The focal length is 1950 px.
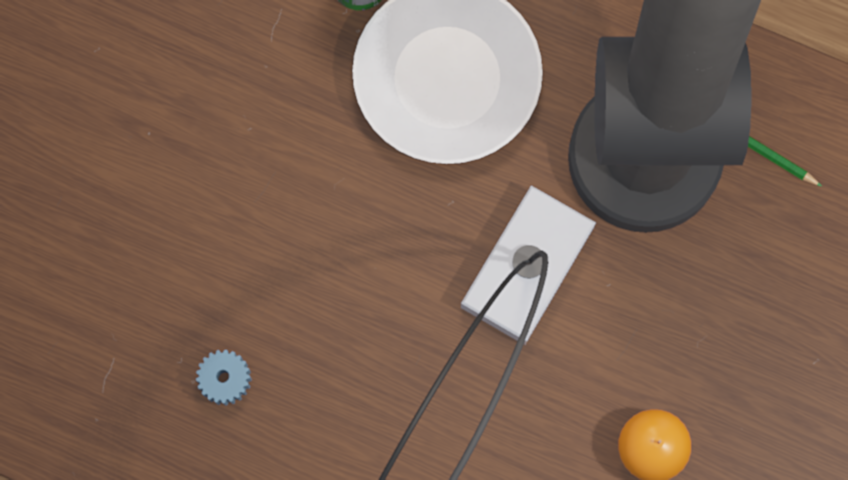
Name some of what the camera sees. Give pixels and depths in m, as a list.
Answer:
- gear (216,370): 1.723 m

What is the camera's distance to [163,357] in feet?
5.731

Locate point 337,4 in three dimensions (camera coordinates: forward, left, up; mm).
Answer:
(1812, 81, 219)

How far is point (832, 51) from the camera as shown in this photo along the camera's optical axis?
269.2cm

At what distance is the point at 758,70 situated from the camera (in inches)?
70.85

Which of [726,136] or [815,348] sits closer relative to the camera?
[726,136]

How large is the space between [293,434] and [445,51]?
1.244 ft

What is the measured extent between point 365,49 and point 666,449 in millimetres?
454

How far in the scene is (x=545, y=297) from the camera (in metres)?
1.729

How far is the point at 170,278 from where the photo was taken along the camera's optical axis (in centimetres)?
176.1

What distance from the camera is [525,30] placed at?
70.21 inches

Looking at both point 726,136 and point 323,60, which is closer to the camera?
point 726,136

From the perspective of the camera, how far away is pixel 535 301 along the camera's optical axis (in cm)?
151.2

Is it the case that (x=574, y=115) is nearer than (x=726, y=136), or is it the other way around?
(x=726, y=136)

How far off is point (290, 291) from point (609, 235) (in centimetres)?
29.4

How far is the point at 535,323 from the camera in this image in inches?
67.93

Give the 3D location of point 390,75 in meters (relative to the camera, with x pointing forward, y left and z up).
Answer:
(1.793, 0.031, 0.152)

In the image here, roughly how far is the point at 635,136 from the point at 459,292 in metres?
0.282
